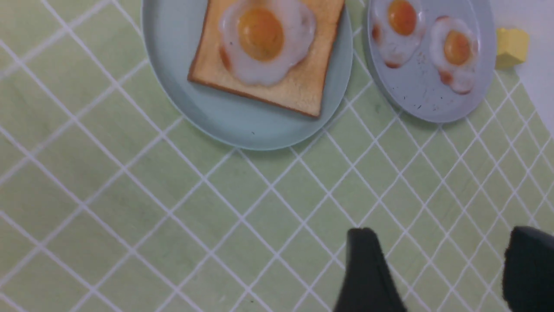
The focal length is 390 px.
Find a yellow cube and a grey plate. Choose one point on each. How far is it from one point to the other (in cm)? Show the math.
Yellow cube: pixel (511, 46), depth ≈ 47.0 cm
Grey plate: pixel (424, 95), depth ≈ 44.9 cm
Offset across the image ≈ 12.7 cm
Depth offset = 47.0 - 44.9 = 2.1 cm
Total distance = √(offset across the image² + depth offset²) = √(12.7² + 2.1²) = 12.9 cm
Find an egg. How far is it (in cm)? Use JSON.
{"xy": [263, 39], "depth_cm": 31.0}
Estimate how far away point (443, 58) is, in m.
0.46
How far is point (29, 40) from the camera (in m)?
0.28
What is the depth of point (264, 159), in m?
0.36
